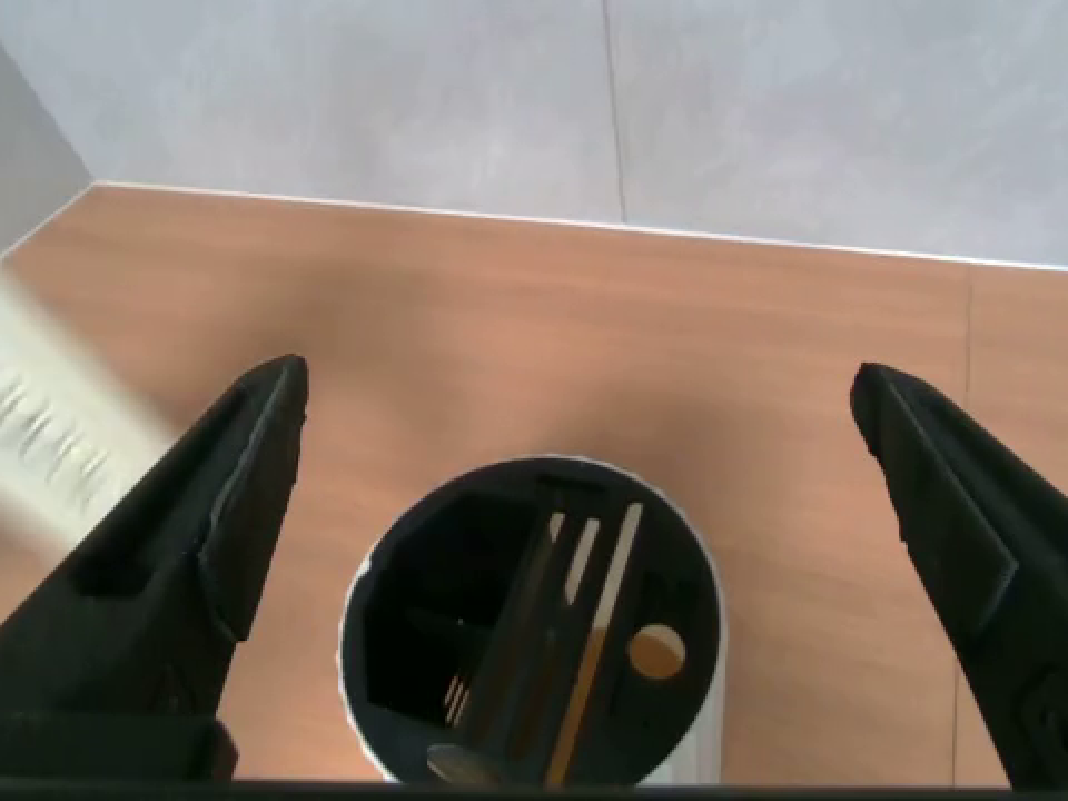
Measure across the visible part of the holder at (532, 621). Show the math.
Real size ≈ 14.3 cm
Edge pixels: (343, 621), (722, 621)
Size in pixels = 722 - 343 = 379 px
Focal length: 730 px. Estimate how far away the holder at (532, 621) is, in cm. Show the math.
Distance from the camera = focal length × real size / size in pixels = 730 × 14.3 / 379 = 27.5 cm
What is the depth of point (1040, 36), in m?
0.479
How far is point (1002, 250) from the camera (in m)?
0.590
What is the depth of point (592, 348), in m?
0.678
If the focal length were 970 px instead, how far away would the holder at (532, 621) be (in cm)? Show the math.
Distance from the camera = focal length × real size / size in pixels = 970 × 14.3 / 379 = 36.6 cm
